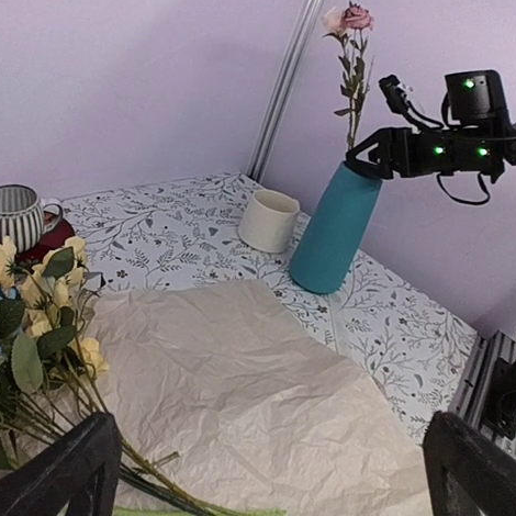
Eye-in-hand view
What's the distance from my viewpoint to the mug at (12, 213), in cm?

That's 40.3 centimetres.

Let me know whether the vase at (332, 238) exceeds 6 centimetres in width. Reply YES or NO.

YES

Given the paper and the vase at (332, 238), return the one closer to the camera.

The paper, I think.

